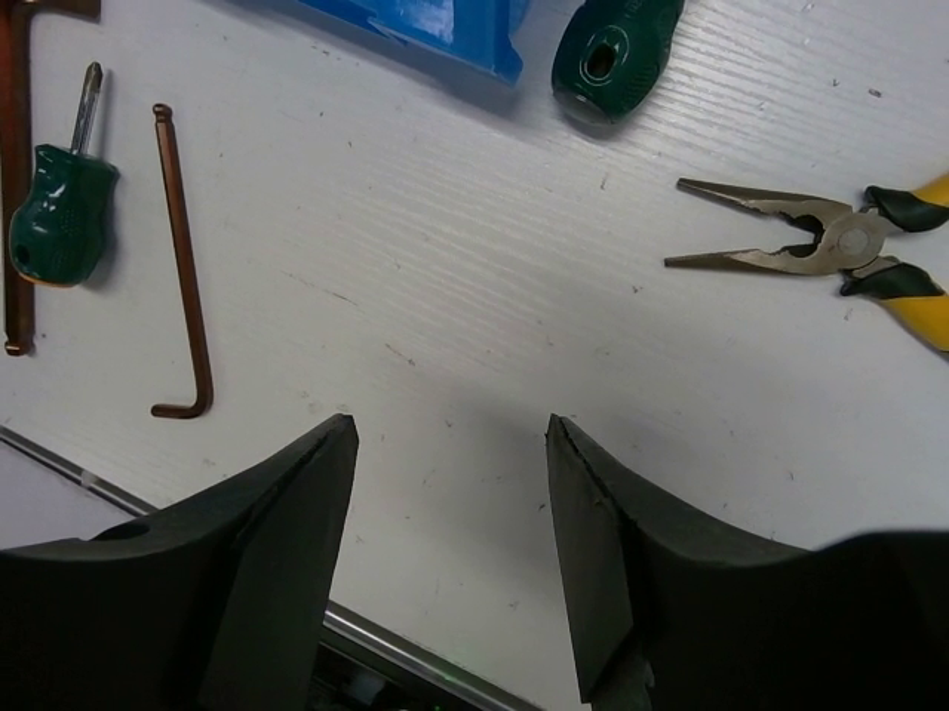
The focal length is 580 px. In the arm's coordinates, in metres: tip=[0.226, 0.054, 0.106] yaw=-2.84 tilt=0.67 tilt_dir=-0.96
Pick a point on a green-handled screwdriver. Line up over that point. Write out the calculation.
Green-handled screwdriver: pixel (614, 51)
Going straight down, the gripper lands at: (515, 346)
Offset right in the image ~ 0.033 m
Offset up in the image ~ 0.102 m
Image right, in the arm's axes = (cos(yaw), sin(yaw)) = (cos(-2.84), sin(-2.84)) = (-0.955, -0.297)
Image up, in the arm's axes = (-sin(yaw), cos(yaw)) = (0.297, -0.955)
Move = offset right * image right + offset up * image up = 0.033 * (-0.955, -0.297) + 0.102 * (0.297, -0.955) = (-0.001, -0.107) m
Goal = tip + move = (0.226, 0.054) + (-0.001, -0.107) = (0.225, -0.053) m
Distance to move = sqrt((-0.001)**2 + (-0.107)**2) = 0.107 m
Lined up already (within 0.02 m)? 0.107 >= 0.02, so no
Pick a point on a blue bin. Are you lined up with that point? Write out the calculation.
Blue bin: pixel (469, 30)
Going straight down, the gripper lands at: (515, 346)
Offset right in the image ~ -0.005 m
Offset up in the image ~ 0.102 m
Image right, in the arm's axes = (cos(yaw), sin(yaw)) = (cos(-2.84), sin(-2.84)) = (-0.955, -0.297)
Image up, in the arm's axes = (-sin(yaw), cos(yaw)) = (0.297, -0.955)
Move = offset right * image right + offset up * image up = -0.005 * (-0.955, -0.297) + 0.102 * (0.297, -0.955) = (0.035, -0.096) m
Goal = tip + move = (0.226, 0.054) + (0.035, -0.096) = (0.261, -0.042) m
Distance to move = sqrt(0.035**2 + (-0.096)**2) = 0.102 m
Lined up (within 0.02 m)? 0.102 >= 0.02, so no
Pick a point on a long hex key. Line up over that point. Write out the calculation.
Long hex key: pixel (163, 111)
Going straight down, the gripper lands at: (515, 346)
Offset right in the image ~ -0.154 m
Offset up in the image ~ 0.094 m
Image right, in the arm's axes = (cos(yaw), sin(yaw)) = (cos(-2.84), sin(-2.84)) = (-0.955, -0.297)
Image up, in the arm's axes = (-sin(yaw), cos(yaw)) = (0.297, -0.955)
Move = offset right * image right + offset up * image up = -0.154 * (-0.955, -0.297) + 0.094 * (0.297, -0.955) = (0.175, -0.044) m
Goal = tip + move = (0.226, 0.054) + (0.175, -0.044) = (0.401, 0.010) m
Distance to move = sqrt(0.175**2 + (-0.044)**2) = 0.180 m
Lined up already (within 0.02 m)? 0.180 >= 0.02, so no
